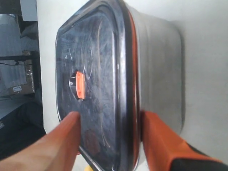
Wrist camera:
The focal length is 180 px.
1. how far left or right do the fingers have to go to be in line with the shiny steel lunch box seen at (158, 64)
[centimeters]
Right: 3.7 cm.
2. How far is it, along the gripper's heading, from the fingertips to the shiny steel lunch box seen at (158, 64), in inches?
1.4 in.
